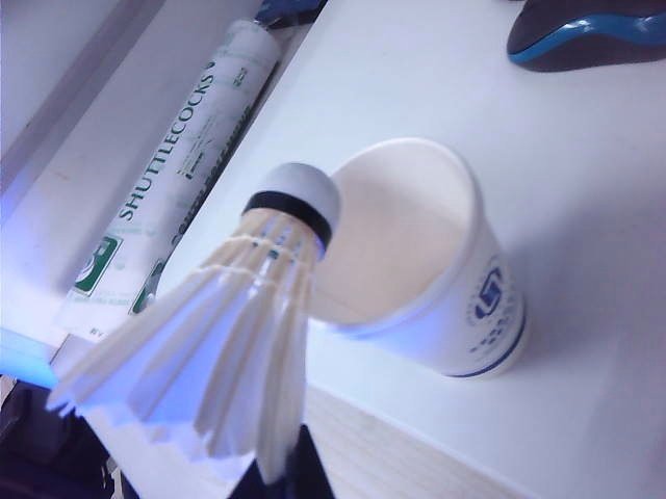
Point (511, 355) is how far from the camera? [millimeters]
about 193 mm
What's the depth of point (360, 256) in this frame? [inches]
about 7 in
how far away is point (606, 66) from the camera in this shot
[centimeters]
about 25 cm
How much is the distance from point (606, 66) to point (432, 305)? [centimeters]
about 19 cm
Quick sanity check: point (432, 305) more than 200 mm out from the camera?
no
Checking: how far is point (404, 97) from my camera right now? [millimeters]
about 335 mm
